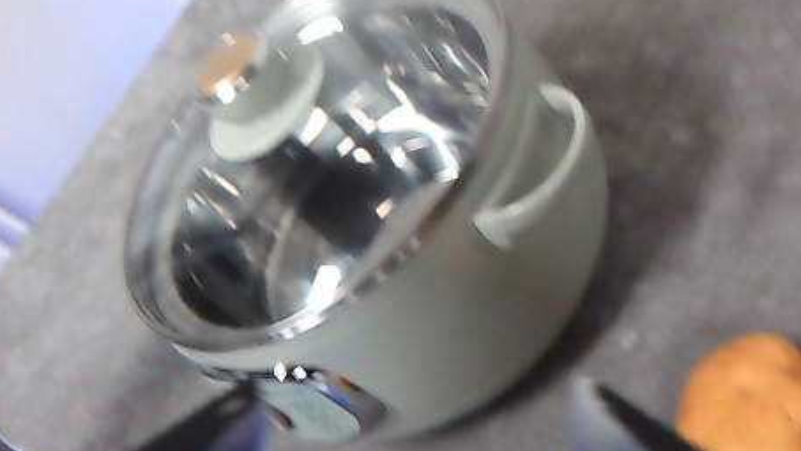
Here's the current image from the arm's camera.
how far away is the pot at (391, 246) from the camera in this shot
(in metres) 0.328 m
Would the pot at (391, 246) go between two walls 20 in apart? yes
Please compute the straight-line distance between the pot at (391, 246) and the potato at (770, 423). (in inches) 6.2 in
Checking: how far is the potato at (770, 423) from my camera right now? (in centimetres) 29.3 cm
